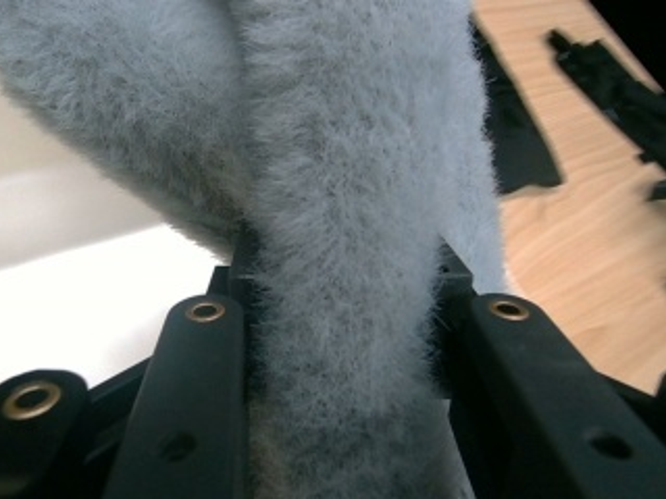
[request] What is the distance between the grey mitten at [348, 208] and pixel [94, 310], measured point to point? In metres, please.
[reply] 0.207 metres
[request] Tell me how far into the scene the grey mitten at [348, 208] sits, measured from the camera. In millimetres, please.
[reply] 81 millimetres
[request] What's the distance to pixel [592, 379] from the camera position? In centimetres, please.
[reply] 6.1 centimetres
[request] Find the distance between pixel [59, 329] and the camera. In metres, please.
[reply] 0.225 metres
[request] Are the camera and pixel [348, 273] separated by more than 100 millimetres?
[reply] no
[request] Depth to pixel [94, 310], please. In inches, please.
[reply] 9.2 inches
